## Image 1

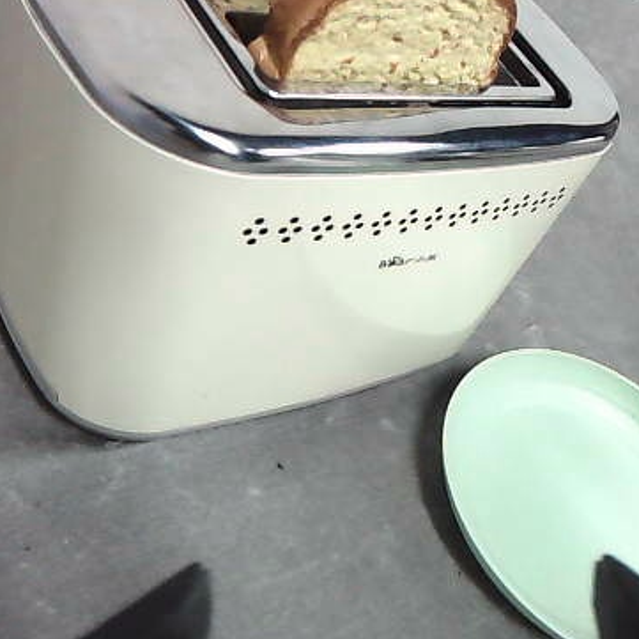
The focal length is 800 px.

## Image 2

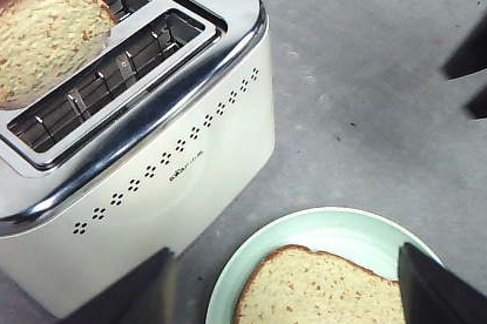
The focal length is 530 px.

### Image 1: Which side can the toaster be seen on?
Left

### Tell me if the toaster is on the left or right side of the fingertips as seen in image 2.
Left

